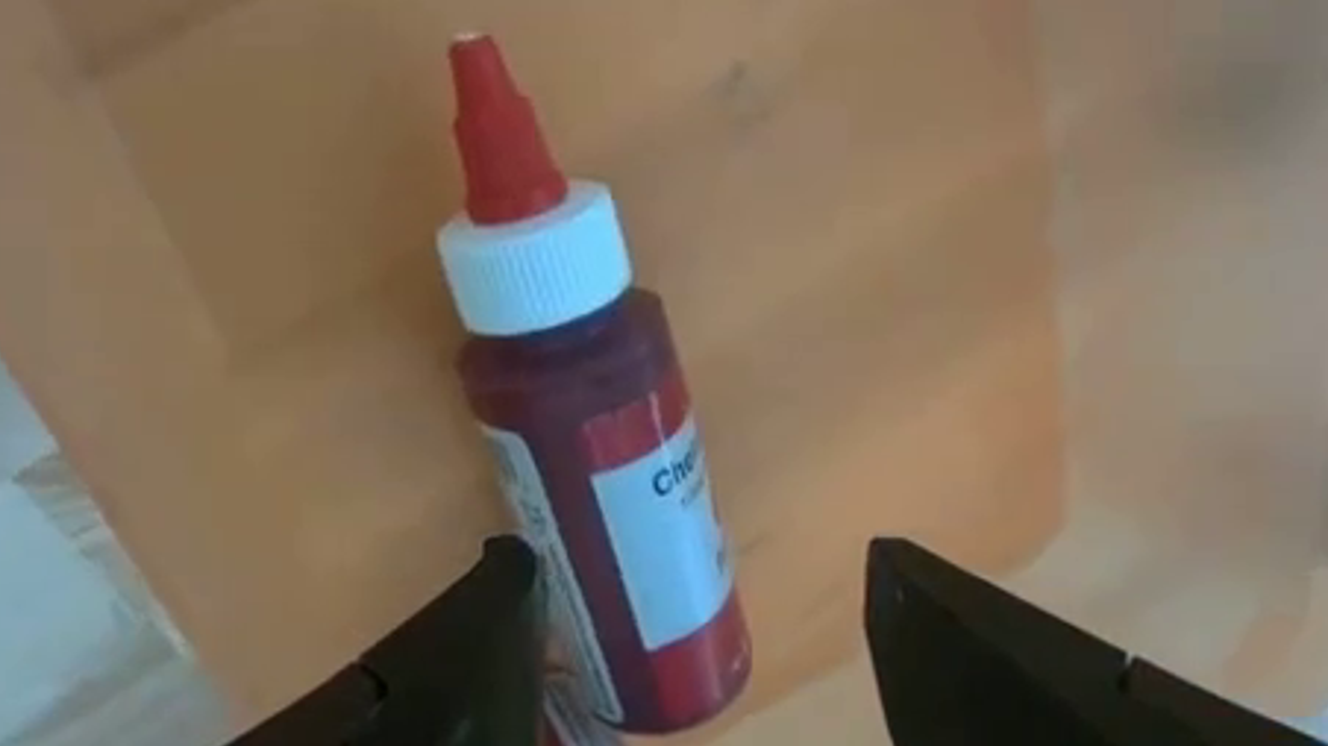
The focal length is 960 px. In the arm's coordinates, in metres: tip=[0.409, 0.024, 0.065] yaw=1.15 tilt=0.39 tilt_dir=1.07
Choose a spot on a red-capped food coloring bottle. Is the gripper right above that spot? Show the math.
Red-capped food coloring bottle: at (568, 353)
Where the gripper would land: (585, 435)
Gap right in the image ≈ -0.001 m
Gap up in the image ≈ 0.013 m
Image right, in the arm's axes = (cos(yaw), sin(yaw)) = (cos(1.15), sin(1.15)) = (0.408, 0.913)
Image up, in the arm's axes = (-sin(yaw), cos(yaw)) = (-0.913, 0.408)
Move = gap right · image right + gap up · image up = -0.001 · (0.408, 0.913) + 0.013 · (-0.913, 0.408) = (-0.012, 0.004) m
New position = tip + move = (0.409, 0.024) + (-0.012, 0.004) = (0.397, 0.028) m
Distance to move = √((-0.012)² + 0.004²) = 0.013 m
Lined up (within 0.02 m)? 0.013 < 0.02, so yes
